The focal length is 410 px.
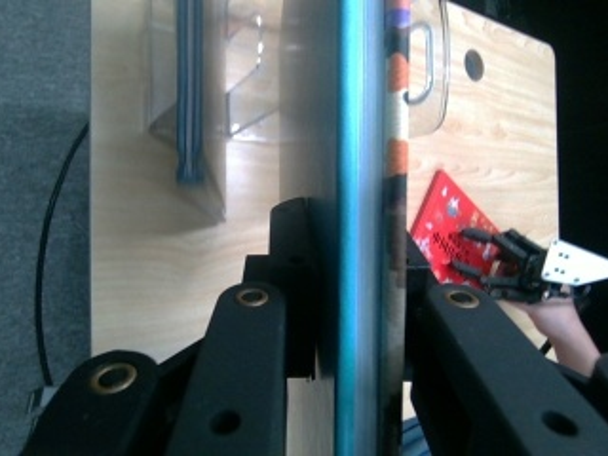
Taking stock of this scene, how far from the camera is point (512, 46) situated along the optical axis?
720 mm

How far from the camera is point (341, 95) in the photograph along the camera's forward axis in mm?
69

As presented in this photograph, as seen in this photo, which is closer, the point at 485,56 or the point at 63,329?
the point at 485,56

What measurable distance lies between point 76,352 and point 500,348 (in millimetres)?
1029

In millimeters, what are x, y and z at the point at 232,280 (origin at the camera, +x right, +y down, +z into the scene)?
(-74, 54, 426)

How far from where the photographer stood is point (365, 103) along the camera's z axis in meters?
0.07

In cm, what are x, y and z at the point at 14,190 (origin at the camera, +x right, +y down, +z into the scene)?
(-61.4, -7.9, 84.4)

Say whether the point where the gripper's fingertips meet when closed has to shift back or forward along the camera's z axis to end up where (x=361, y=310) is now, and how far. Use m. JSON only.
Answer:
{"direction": "back", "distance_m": 0.043}

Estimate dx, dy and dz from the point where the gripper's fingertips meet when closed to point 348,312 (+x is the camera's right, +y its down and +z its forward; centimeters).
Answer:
(0.2, 1.2, -4.3)

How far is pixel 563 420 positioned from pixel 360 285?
0.03 m

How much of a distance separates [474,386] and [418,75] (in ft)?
1.39

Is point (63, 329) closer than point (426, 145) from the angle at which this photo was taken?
No

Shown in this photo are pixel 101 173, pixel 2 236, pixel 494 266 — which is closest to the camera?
pixel 101 173

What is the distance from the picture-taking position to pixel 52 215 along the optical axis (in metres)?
0.88

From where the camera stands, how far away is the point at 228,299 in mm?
75

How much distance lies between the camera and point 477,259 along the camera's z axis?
63.3 cm

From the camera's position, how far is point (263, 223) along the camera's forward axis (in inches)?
17.55

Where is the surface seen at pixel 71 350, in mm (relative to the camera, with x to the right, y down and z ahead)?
(-519, 273, 894)

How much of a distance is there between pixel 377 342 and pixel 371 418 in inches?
0.51

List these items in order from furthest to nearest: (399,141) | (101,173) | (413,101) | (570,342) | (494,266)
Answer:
1. (494,266)
2. (570,342)
3. (413,101)
4. (101,173)
5. (399,141)

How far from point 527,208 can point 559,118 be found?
930mm

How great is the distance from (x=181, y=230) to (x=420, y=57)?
0.984ft

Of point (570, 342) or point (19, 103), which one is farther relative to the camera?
point (19, 103)

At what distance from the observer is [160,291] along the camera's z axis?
0.39 m

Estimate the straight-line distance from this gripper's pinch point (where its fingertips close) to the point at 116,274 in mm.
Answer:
309

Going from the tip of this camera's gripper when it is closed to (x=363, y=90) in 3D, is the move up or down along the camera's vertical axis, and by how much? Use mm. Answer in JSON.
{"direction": "up", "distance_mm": 24}

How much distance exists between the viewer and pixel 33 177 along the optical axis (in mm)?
865
